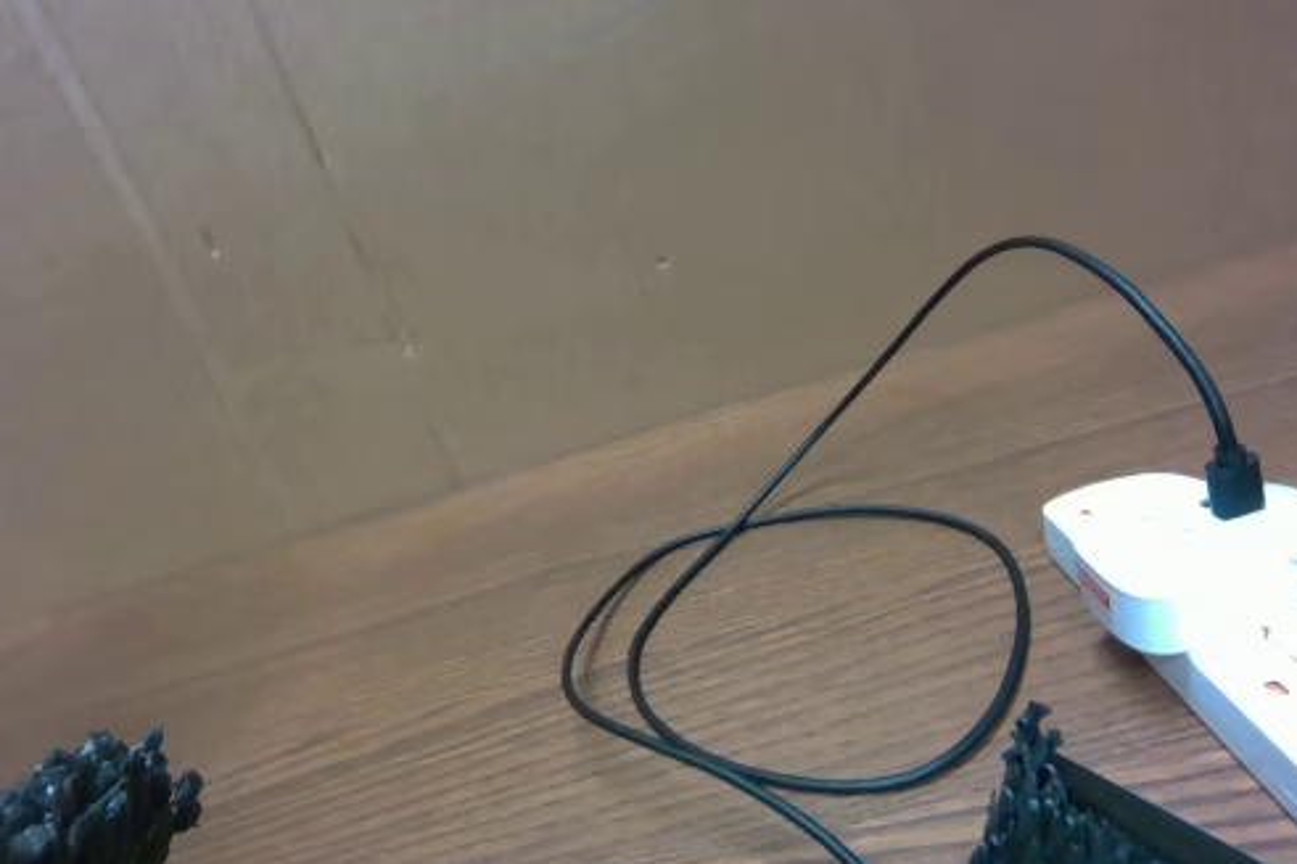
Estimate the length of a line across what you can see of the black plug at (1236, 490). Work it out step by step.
Physical span: about 2.1 cm
Opposite edges: (1231, 449), (1239, 514)
Span in the image = sqrt((1239 - 1231)^2 + (514 - 449)^2) = 65 px
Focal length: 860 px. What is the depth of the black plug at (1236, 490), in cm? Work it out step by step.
Distance = focal length * physical span / span in the image = 860 * 2.1 / 65 = 27.8 cm
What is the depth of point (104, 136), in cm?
56.8
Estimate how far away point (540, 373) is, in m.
0.623
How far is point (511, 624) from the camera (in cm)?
46.9
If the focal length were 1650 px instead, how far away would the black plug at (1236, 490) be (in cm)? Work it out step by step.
Distance = focal length * physical span / span in the image = 1650 * 2.1 / 65 = 53.3 cm
